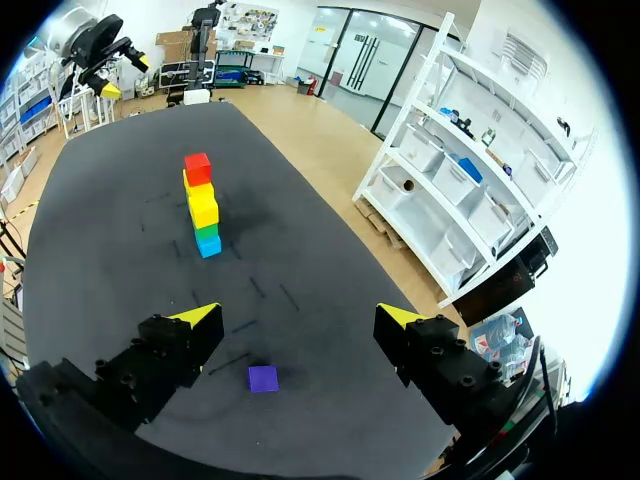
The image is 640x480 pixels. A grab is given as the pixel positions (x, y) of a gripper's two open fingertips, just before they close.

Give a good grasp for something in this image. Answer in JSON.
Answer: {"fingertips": [[184, 173], [221, 209]]}

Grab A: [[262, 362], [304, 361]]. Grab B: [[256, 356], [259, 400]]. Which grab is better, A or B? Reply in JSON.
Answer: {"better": "B", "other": "finger_hits_object"}

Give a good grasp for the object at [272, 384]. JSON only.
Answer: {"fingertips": [[238, 378], [282, 378]]}

